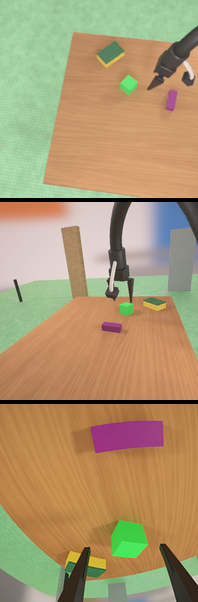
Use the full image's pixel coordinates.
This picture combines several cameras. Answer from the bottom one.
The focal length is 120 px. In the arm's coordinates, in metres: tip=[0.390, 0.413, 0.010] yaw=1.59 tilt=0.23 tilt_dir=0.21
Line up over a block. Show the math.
Block: pixel (128, 539)
Where the gripper would land: (118, 499)
Error right in the image ≈ 0.012 m
Error up in the image ≈ -0.052 m
Image right, in the arm's axes = (cos(yaw), sin(yaw)) = (cos(1.59), sin(1.59)) = (-0.019, 1.000)
Image up, in the arm's axes = (-sin(yaw), cos(yaw)) = (-1.000, -0.019)
Move = error right · image right + error up · image up = 0.012 · (-0.019, 1.000) + (-0.052) · (-1.000, -0.019) = (0.052, 0.013) m
New position = tip + move = (0.390, 0.413) + (0.052, 0.013) = (0.442, 0.426) m
Length of the move = √(0.052² + 0.013²) = 0.054 m
Lined up before the move (within 0.02 m)? 0.054 ≥ 0.02, so no
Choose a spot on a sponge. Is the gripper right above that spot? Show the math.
Sponge: pixel (93, 566)
Where the gripper would land: (118, 499)
Error right in the image ≈ -0.069 m
Error up in the image ≈ -0.183 m
Image right, in the arm's axes = (cos(yaw), sin(yaw)) = (cos(1.59), sin(1.59)) = (-0.019, 1.000)
Image up, in the arm's axes = (-sin(yaw), cos(yaw)) = (-1.000, -0.019)
Move = error right · image right + error up · image up = -0.069 · (-0.019, 1.000) + (-0.183) · (-1.000, -0.019) = (0.184, -0.066) m
New position = tip + move = (0.390, 0.413) + (0.184, -0.066) = (0.574, 0.347) m
Length of the move = √(0.184² + (-0.066)²) = 0.195 m
Lined up (within 0.02 m)? 0.195 ≥ 0.02, so no
